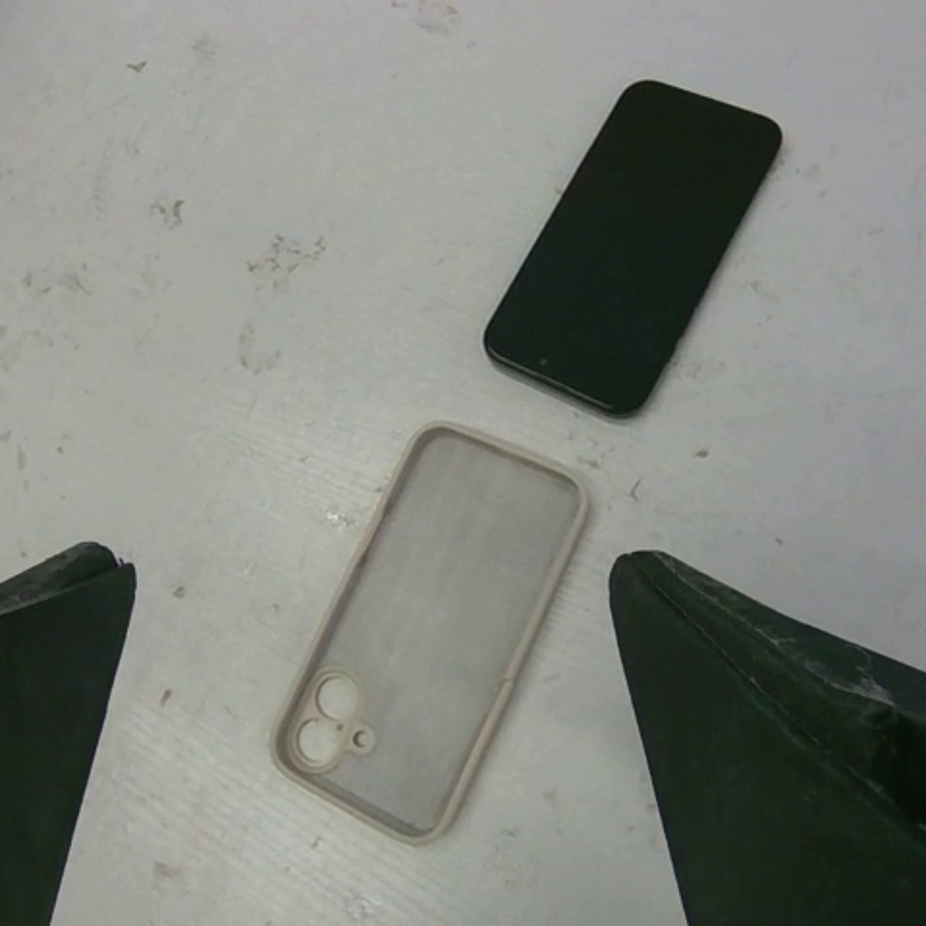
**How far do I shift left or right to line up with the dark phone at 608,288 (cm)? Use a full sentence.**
Relative to the jaws, the side-to-side position of the dark phone at 608,288 is 9.5 cm right.

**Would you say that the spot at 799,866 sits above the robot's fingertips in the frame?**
No.

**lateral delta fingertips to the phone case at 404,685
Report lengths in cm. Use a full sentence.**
With respect to the gripper tips, the lateral displacement of the phone case at 404,685 is 1.1 cm right.

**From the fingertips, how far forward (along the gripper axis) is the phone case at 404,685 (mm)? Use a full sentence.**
In the gripper's forward direction, the gap from the tips to the phone case at 404,685 measures 60 mm.

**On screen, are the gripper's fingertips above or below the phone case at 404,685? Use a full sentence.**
In the image, the gripper's fingertips are above the phone case at 404,685.

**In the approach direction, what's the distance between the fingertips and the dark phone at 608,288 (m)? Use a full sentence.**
For the fingertips to be even with the dark phone at 608,288, the arm must advance 0.192 m.

